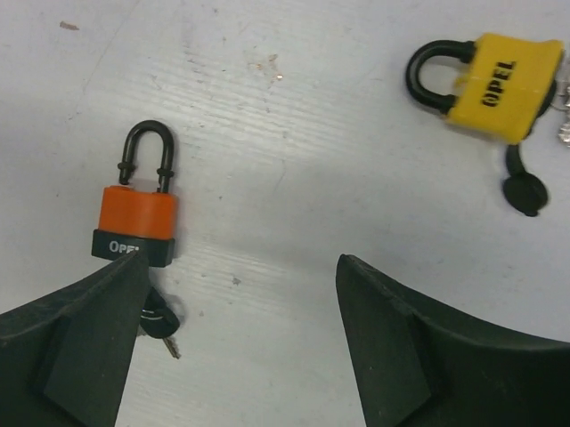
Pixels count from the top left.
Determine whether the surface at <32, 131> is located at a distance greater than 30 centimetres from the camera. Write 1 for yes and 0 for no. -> 0
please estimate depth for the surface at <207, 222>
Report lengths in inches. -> 9.2 inches
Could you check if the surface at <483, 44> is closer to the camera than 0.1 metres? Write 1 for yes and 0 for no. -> 0
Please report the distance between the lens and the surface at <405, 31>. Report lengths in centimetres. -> 21.6 centimetres
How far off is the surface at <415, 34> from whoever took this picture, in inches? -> 8.5 inches
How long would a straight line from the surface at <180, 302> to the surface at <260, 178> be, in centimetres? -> 9.3 centimetres
